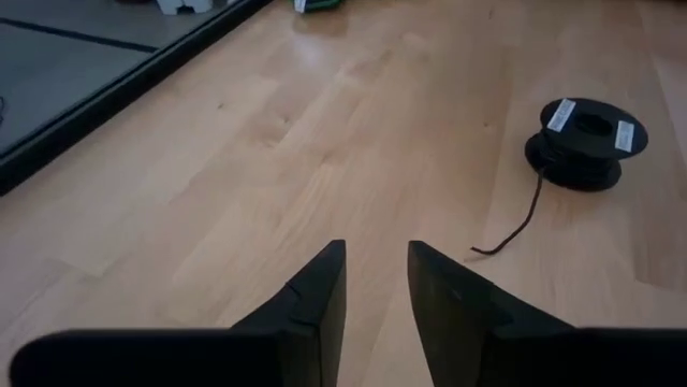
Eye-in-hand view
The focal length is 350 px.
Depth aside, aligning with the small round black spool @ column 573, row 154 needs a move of 0.14 meters right and 0.00 meters up.
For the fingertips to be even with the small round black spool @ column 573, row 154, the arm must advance 0.13 meters.
